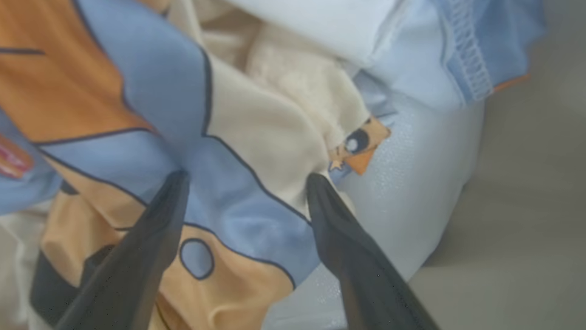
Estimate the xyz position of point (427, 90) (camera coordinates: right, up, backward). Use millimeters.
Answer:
(53, 30, -123)

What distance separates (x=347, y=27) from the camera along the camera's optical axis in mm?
94

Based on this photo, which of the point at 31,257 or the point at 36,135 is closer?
the point at 36,135

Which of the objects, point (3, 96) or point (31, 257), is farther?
point (31, 257)

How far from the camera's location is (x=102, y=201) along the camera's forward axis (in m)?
0.094

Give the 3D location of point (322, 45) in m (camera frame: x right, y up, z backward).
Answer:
(0.010, 0.039, -0.098)

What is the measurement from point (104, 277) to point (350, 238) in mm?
60

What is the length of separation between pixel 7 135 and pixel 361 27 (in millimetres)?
116

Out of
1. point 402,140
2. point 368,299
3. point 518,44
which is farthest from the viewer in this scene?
point 402,140

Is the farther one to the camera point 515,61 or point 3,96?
point 515,61

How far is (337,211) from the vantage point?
0.301ft

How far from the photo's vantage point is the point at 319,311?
171 millimetres

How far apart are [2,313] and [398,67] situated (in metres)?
0.176

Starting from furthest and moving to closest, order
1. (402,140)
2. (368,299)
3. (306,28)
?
(402,140)
(306,28)
(368,299)

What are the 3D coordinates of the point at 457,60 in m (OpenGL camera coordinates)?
(0.061, 0.039, -0.116)

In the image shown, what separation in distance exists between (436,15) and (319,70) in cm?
4.2

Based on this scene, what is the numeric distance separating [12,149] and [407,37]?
0.436 feet

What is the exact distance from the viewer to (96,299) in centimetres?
5.7

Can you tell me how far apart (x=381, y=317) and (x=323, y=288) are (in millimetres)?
102

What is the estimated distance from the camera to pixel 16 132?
0.268ft

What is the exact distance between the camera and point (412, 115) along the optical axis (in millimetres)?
135

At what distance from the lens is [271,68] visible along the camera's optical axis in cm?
10.0

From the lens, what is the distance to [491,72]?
0.121 meters
